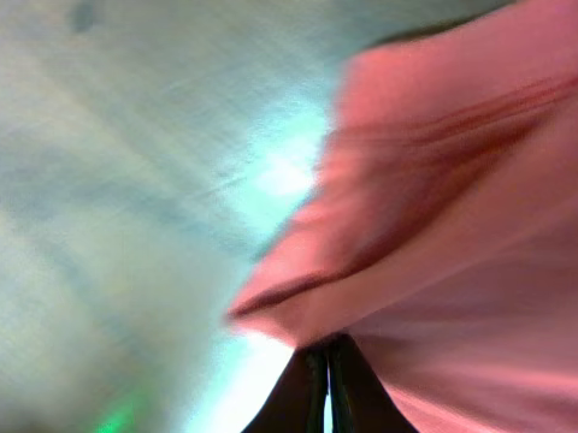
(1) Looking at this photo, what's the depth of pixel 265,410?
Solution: 6.1 centimeters
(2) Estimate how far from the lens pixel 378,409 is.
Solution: 6.1 centimeters
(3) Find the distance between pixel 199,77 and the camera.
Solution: 8.8 centimeters
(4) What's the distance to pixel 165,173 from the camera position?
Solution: 10.1 centimeters
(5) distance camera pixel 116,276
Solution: 12.1 centimeters
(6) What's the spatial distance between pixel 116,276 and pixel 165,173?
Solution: 4.1 centimeters
